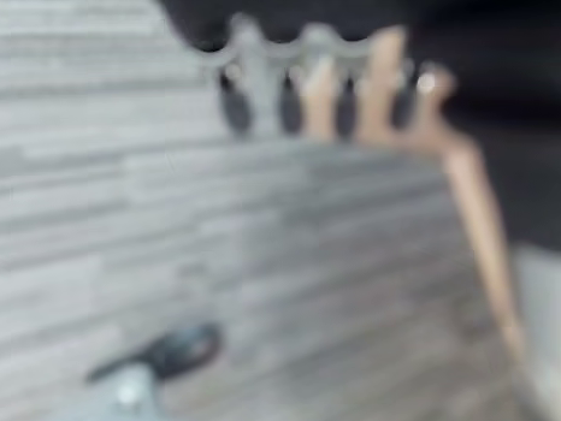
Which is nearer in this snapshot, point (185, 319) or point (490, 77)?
point (490, 77)

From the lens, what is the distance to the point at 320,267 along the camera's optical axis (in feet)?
2.040

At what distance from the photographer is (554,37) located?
7.9 cm

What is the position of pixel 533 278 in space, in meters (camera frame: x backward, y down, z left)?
(-0.133, 0.026, -0.097)

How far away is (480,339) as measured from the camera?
0.669m

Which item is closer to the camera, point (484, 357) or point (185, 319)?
point (185, 319)

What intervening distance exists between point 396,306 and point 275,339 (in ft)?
0.756

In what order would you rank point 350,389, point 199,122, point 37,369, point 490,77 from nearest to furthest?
1. point 490,77
2. point 37,369
3. point 350,389
4. point 199,122

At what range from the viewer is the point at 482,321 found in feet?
2.242

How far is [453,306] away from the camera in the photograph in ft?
2.213

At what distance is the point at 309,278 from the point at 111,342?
29.3 cm

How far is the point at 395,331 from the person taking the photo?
2.044ft

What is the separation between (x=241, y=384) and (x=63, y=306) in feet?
0.835

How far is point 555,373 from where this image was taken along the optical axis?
0.151 meters

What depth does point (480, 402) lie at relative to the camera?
0.628 m

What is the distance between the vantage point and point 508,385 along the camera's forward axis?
25.86 inches

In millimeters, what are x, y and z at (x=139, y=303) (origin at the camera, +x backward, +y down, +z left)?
(-533, 129, 192)

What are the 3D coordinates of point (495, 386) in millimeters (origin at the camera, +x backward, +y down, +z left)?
(-647, 336, -410)

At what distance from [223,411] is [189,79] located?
52.1 cm

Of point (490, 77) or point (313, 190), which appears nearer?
point (490, 77)

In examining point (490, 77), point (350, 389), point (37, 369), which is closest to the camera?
point (490, 77)

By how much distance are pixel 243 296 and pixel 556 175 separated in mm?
511

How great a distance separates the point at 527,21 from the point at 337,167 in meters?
0.618
